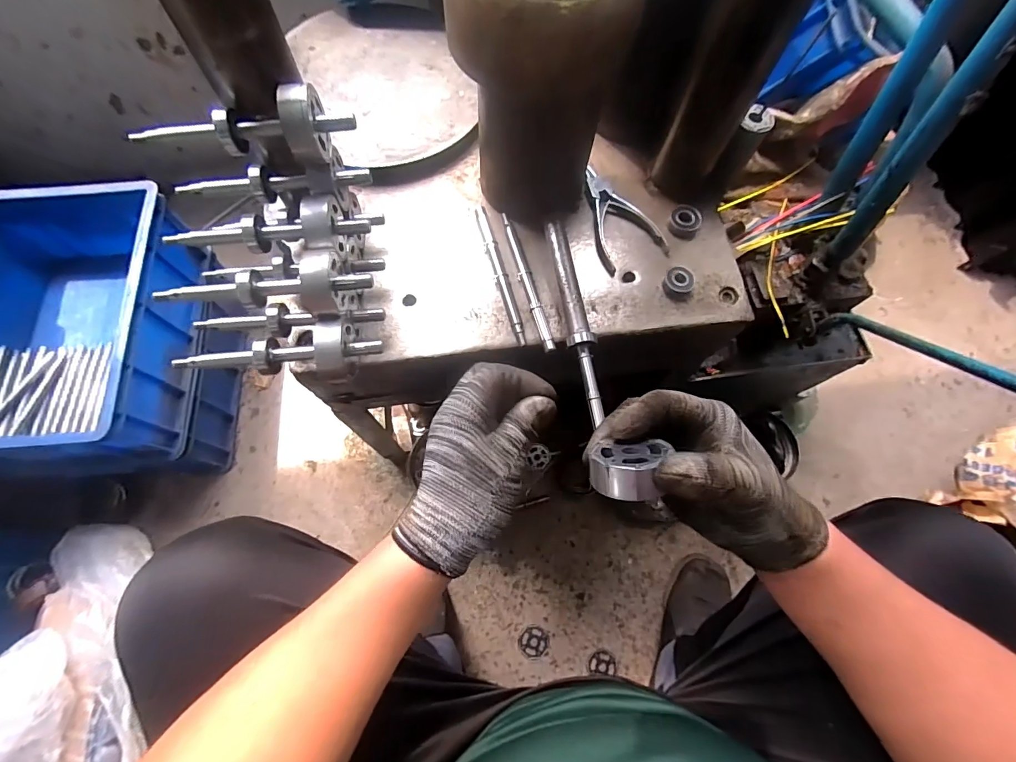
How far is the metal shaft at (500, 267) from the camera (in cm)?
44.7
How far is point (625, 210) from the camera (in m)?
0.468
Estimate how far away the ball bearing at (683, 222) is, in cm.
47.9
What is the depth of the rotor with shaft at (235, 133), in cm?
33.0
